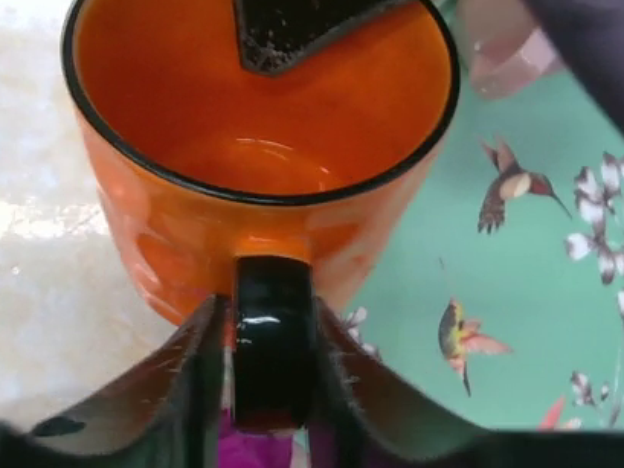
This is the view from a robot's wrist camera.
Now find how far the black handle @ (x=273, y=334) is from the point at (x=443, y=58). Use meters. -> Around 0.075 meters.
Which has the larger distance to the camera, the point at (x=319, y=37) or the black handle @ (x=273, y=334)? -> The point at (x=319, y=37) is further.
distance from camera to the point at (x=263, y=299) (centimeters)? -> The point at (x=263, y=299) sits about 12.4 centimeters away.
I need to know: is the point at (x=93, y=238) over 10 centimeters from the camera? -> Yep.
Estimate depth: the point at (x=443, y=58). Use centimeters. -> Close to 14.0 centimeters.
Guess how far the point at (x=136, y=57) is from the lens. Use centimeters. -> It's roughly 16.2 centimeters from the lens.
